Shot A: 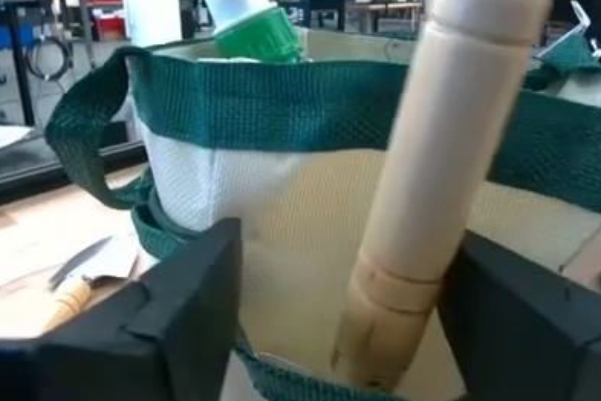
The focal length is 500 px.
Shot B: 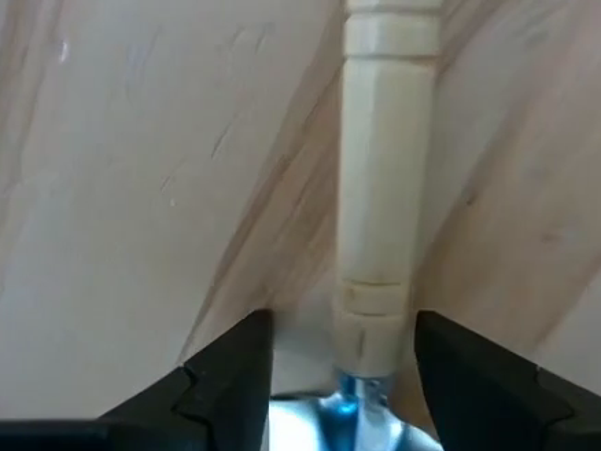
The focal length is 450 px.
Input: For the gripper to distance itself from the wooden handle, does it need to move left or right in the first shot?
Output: right
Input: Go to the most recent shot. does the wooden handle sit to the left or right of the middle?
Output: right
